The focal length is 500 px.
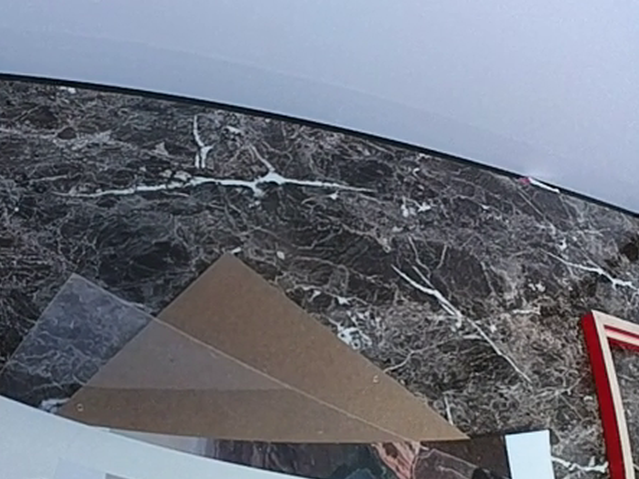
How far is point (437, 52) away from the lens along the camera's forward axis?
49.0 centimetres

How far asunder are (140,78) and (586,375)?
1.811ft

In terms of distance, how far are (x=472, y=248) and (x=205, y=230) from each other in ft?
0.898

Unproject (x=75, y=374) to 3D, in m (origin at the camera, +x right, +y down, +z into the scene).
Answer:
(-0.149, 0.084, 0.272)

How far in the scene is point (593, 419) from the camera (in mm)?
424

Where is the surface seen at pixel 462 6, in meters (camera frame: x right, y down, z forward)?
(0.149, -0.232, 0.449)

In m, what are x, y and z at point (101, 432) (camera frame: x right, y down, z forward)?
(-0.126, 0.114, 0.256)

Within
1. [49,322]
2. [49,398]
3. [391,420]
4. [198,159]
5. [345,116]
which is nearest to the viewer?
[49,398]

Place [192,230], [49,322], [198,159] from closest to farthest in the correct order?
[49,322] → [192,230] → [198,159]

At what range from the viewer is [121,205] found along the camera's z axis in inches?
14.26

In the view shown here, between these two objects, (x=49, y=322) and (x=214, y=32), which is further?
(x=214, y=32)

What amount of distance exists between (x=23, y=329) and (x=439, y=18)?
0.458 metres

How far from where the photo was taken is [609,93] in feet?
1.834

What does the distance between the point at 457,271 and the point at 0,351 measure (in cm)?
39.2

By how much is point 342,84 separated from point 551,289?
0.320 meters

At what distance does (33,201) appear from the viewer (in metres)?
0.332

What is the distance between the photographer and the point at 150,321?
1.030 feet

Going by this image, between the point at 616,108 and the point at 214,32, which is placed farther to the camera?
the point at 616,108

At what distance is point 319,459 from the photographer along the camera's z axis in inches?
11.84

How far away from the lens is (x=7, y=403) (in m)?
0.240

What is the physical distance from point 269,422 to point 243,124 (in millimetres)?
289

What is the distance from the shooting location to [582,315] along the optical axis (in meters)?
0.512

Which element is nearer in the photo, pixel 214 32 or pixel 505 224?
pixel 214 32
